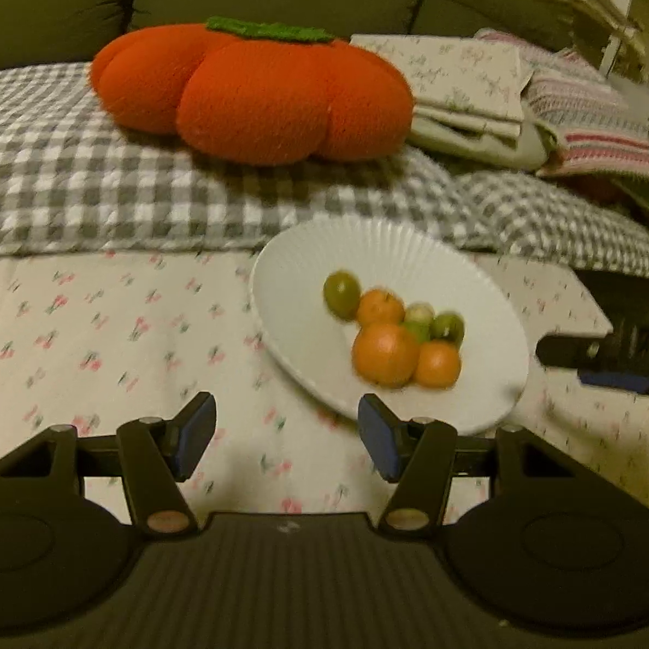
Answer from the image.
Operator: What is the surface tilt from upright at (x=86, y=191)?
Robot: 57°
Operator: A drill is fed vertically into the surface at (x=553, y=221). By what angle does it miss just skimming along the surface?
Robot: 72°
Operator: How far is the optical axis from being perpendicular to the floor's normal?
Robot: 46°
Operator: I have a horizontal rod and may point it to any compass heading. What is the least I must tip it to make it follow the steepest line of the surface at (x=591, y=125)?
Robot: 37°
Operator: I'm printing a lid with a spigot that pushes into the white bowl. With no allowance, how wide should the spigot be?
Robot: 203 millimetres
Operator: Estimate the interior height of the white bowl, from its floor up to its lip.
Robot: 36 millimetres
